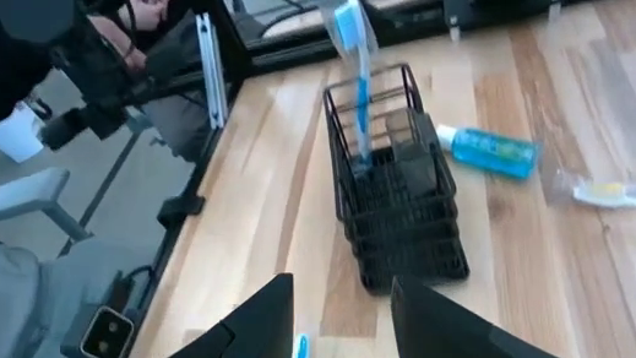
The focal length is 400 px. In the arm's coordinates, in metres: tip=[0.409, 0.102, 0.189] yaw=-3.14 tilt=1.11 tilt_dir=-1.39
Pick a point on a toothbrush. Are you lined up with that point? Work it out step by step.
Toothbrush: pixel (605, 195)
Where the gripper would land if lowered straight down: below the image
Error right in the image ≈ 0.162 m
Error up in the image ≈ 0.152 m
Image right, in the arm's axes = (cos(yaw), sin(yaw)) = (cos(-3.14), sin(-3.14)) = (-1.000, -0.002)
Image up, in the arm's axes = (-sin(yaw), cos(yaw)) = (0.002, -1.000)
Move = error right × image right + error up × image up = 0.162 × (-1.000, -0.002) + 0.152 × (0.002, -1.000) = (-0.162, -0.152) m
New position = tip + move = (0.409, 0.102) + (-0.162, -0.152) = (0.247, -0.050) m
Distance to move = √((-0.162)² + (-0.152)²) = 0.222 m
Lined up (within 0.02 m)? 0.222 ≥ 0.02, so no
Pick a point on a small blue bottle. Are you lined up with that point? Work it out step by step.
Small blue bottle: pixel (505, 155)
Where the gripper would land if lowered straight down: below the image
Error right in the image ≈ 0.109 m
Error up in the image ≈ 0.210 m
Image right, in the arm's axes = (cos(yaw), sin(yaw)) = (cos(-3.14), sin(-3.14)) = (-1.000, -0.002)
Image up, in the arm's axes = (-sin(yaw), cos(yaw)) = (0.002, -1.000)
Move = error right × image right + error up × image up = 0.109 × (-1.000, -0.002) + 0.210 × (0.002, -1.000) = (-0.109, -0.210) m
New position = tip + move = (0.409, 0.102) + (-0.109, -0.210) = (0.300, -0.108) m
Distance to move = √((-0.109)² + (-0.210)²) = 0.237 m
Lined up (within 0.02 m)? 0.237 ≥ 0.02, so no
